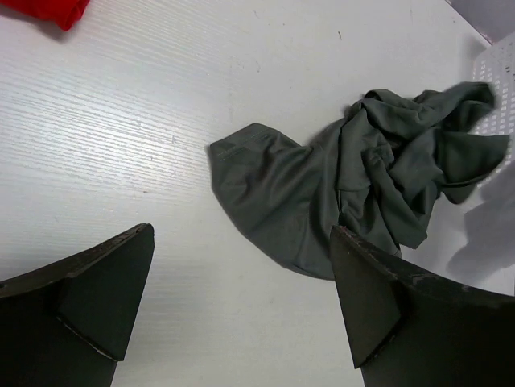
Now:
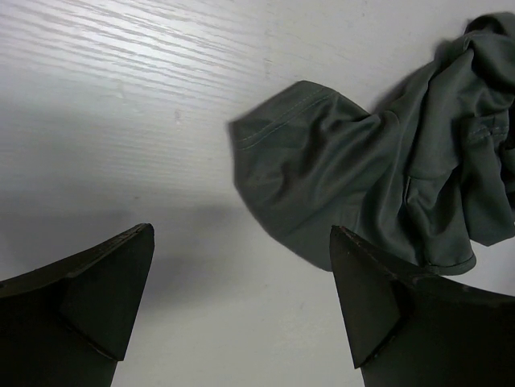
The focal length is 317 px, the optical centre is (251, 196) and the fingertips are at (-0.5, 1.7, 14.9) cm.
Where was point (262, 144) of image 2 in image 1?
[231, 160]
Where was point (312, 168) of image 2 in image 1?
[266, 176]
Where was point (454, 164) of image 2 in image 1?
[368, 182]
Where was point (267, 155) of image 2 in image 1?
[234, 168]
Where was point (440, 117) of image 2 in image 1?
[353, 150]
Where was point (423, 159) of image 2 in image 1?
[346, 177]
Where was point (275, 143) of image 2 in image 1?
[240, 161]
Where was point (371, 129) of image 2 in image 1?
[304, 154]
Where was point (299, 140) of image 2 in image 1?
[256, 160]
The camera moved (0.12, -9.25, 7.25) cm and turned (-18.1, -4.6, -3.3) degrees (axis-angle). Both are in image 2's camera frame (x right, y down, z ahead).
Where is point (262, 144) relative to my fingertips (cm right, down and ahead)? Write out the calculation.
In image 1: (231, 160)
Lens distortion: small
Corrected for the turn = (231, 160) rotated by (18.1, 4.6, 3.3) degrees = (261, 51)
Disparity in y = 51 - 144 = -93 px
Pixels from centre = 51 - 196 = -145 px
Depth = (focal length * move down - pixels from centre * move ahead) / disparity = (317 * (-9.25) - (-145) * 7.25) / (-93) = (-2932.25 - (-1051.25)) / (-93) = -1881 / (-93) = 20.2 cm
Right of the camera = (x - centre x) * depth / focal length = (262 - 251) * 20.2 / 317 = 0.7 cm
Down from the camera = (y - centre y) * depth / focal length = (144 - 196) * 20.2 / 317 = -3.3 cm
From the fingertips = (right, down, depth) - fingertips = (0.7, -3.3, 20.2) - (-0.5, 1.7, 14.9) = (1.2, -5.0, 5.3) cm
Would the fingertips close on that exact spot? no
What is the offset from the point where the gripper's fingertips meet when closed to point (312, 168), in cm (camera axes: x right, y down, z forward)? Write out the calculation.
In image 1: (266, 176)
Lens distortion: small
Corrected for the turn = (266, 176) rotated by (18.1, 4.6, 3.3) degrees = (298, 71)
Disparity in y = 71 - 168 = -97 px
Pixels from centre = 71 - 196 = -125 px
Depth = (focal length * move down - pixels from centre * move ahead) / disparity = (317 * (-9.25) - (-125) * 7.25) / (-97) = (-2932.25 - (-906.25)) / (-97) = -2026 / (-97) = 20.9 cm
Right of the camera = (x - centre x) * depth / focal length = (312 - 251) * 20.9 / 317 = 4.0 cm
Down from the camera = (y - centre y) * depth / focal length = (168 - 196) * 20.9 / 317 = -1.8 cm
From the fingertips = (right, down, depth) - fingertips = (4.0, -1.8, 20.9) - (-0.5, 1.7, 14.9) = (4.5, -3.5, 6.0) cm
Would the fingertips close on that exact spot? no
